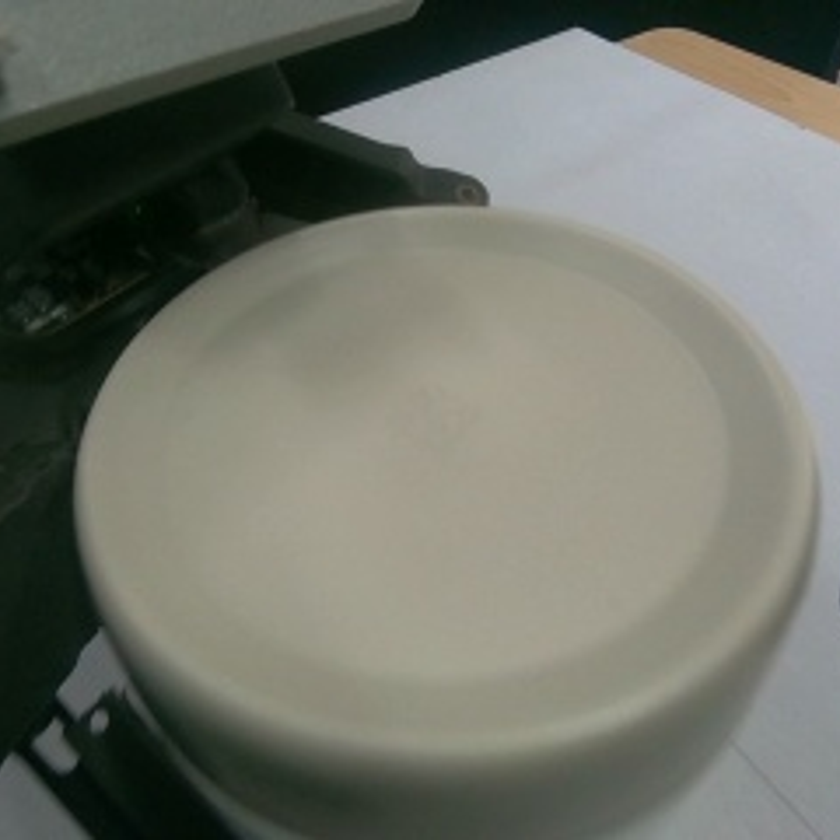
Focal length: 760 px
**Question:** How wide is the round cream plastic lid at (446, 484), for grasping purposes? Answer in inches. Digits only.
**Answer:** 2.9

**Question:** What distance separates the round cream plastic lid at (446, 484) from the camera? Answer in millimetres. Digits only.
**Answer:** 78

